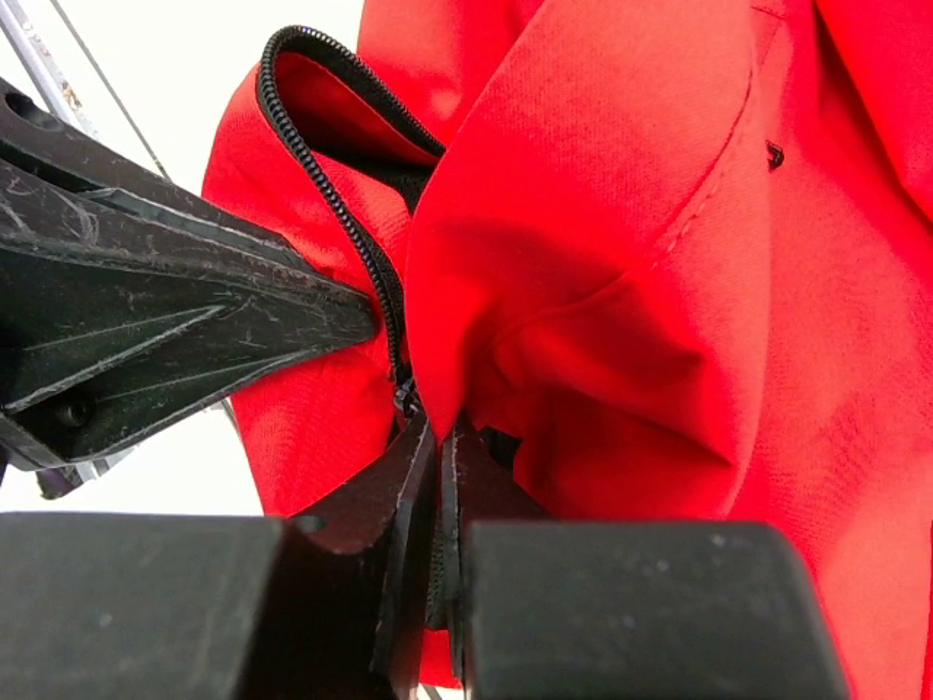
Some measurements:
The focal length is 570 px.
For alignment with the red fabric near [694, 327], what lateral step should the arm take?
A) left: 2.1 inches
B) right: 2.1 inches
B
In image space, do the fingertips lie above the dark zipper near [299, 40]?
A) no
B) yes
A
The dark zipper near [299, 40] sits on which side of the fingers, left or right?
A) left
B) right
A
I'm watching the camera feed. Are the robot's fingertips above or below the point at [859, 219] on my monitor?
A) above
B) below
B
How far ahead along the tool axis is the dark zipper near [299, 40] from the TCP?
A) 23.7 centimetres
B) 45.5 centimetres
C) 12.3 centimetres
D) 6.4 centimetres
D
